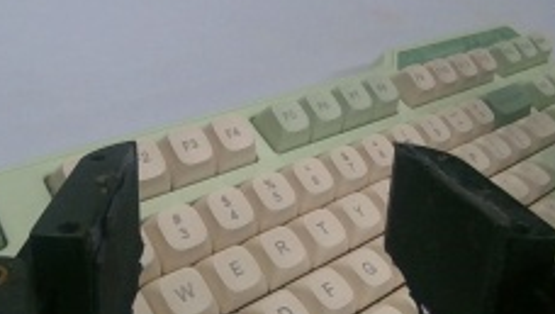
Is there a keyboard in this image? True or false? True
